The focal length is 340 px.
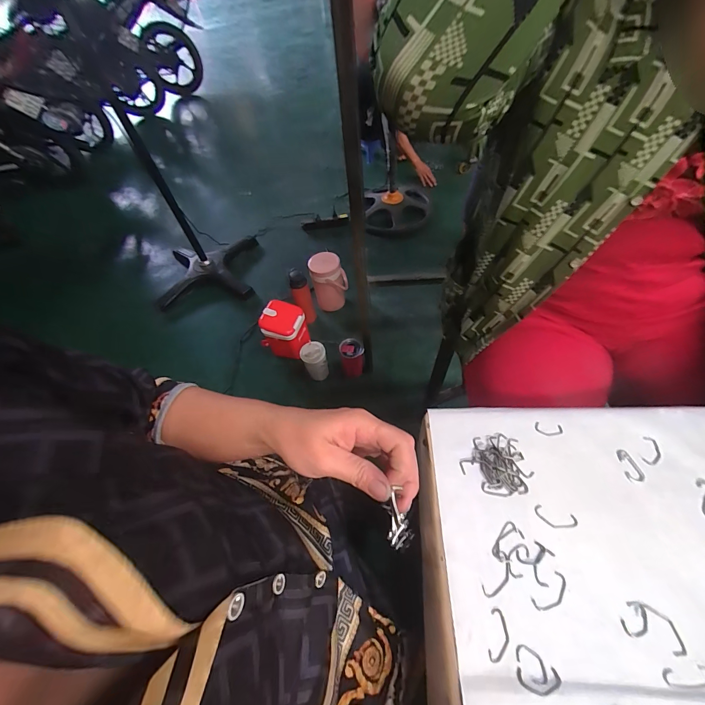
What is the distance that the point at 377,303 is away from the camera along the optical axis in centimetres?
164.8

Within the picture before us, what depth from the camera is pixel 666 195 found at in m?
0.387

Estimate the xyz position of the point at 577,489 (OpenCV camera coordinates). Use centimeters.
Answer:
(25.1, 15.3, 37.7)

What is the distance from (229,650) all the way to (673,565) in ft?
1.347

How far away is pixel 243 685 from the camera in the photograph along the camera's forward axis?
175 millimetres

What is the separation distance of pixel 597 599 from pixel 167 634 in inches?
14.70

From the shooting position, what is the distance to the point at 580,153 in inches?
14.97

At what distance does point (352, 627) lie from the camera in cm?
36.2

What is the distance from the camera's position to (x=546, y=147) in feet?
1.277

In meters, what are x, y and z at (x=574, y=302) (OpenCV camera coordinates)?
(0.326, -0.074, 0.497)

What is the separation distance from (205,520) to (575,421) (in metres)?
0.426

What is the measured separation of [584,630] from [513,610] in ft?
0.200

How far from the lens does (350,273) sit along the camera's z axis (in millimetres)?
1630

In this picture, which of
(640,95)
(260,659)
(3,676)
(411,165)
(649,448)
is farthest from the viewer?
(411,165)

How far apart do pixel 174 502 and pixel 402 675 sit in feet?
1.157

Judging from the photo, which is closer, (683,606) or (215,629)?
(215,629)

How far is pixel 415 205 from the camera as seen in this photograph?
2152 mm

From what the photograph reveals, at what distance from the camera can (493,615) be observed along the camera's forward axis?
0.320 meters

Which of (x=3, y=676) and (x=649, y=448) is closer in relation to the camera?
(x=3, y=676)

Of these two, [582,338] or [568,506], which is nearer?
[568,506]

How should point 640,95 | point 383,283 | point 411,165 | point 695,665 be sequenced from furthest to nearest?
1. point 411,165
2. point 383,283
3. point 640,95
4. point 695,665

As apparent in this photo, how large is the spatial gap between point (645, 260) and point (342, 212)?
1.877 m

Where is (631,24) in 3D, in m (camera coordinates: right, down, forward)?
(0.270, -0.318, 0.327)
